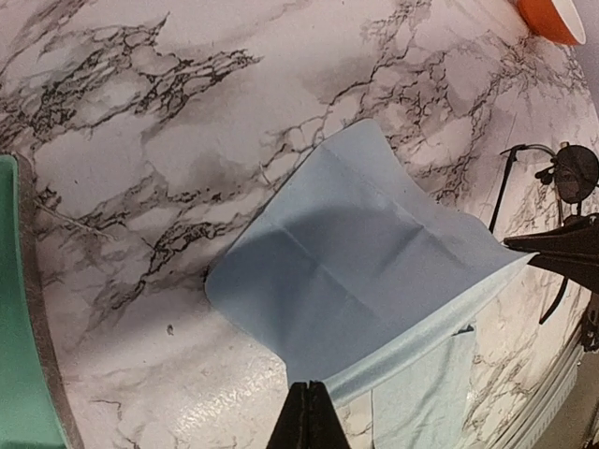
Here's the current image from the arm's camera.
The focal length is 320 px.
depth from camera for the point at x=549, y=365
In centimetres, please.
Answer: About 28 cm.
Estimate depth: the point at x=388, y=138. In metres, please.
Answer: About 0.18 m.
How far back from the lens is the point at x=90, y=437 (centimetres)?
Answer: About 12 cm.
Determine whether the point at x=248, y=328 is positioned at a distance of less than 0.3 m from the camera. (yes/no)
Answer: Yes.
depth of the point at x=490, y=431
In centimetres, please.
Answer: About 23 cm.
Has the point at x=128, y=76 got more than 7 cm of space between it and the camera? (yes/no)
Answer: Yes.
